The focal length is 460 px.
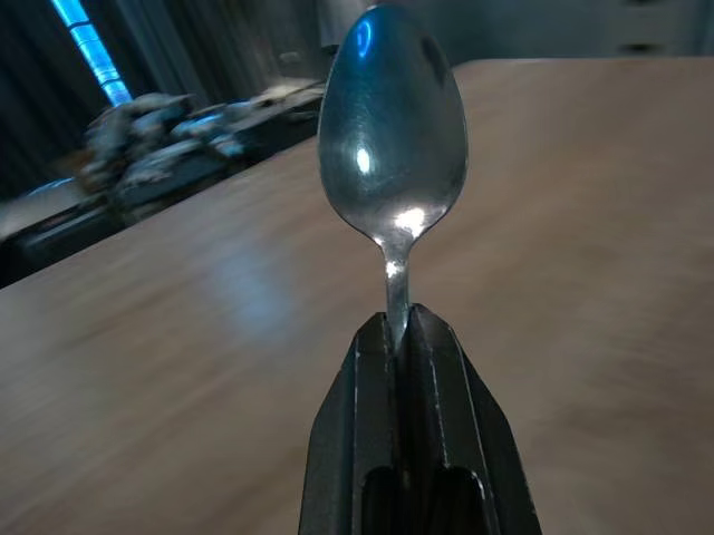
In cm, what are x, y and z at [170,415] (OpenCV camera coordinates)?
(-12.7, 9.7, 29.4)

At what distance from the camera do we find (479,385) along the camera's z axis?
0.260 feet

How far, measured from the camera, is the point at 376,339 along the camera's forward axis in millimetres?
94

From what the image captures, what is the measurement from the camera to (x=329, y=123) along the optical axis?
12.4cm

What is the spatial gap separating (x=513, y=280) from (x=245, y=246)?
27.1cm

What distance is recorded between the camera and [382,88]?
0.116 m

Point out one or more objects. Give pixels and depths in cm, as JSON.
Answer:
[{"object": "spoon", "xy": [391, 145], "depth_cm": 11.6}]

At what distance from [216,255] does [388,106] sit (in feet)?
1.258

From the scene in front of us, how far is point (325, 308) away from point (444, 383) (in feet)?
0.871

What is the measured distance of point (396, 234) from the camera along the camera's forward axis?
11.7 centimetres

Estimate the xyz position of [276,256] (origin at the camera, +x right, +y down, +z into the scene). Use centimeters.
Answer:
(-8.3, -0.9, 42.4)

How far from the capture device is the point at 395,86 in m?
0.116

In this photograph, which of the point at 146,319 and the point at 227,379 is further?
the point at 146,319

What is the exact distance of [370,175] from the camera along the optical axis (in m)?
0.117

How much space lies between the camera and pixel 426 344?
0.281 feet

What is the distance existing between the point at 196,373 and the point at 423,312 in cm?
26.1

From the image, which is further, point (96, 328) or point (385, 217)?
point (96, 328)

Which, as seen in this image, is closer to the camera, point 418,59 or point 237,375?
point 418,59
